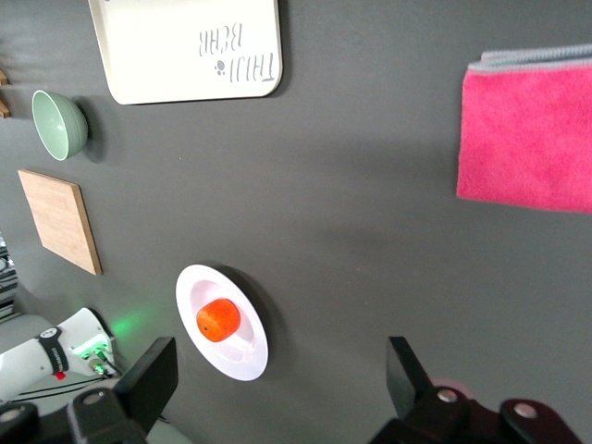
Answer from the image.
Q1. Before I do anything, I need to know how wide the orange is.
A1. Approx. 6.7 centimeters.

Q2. how far away is the wooden board located at (56, 203) from the white plate located at (239, 356)
A2. Approx. 66.3 centimeters.

Q3. Which is at a greater distance from the camera, the wooden board located at (56, 203) or the white plate located at (239, 356)?
A3. The wooden board.

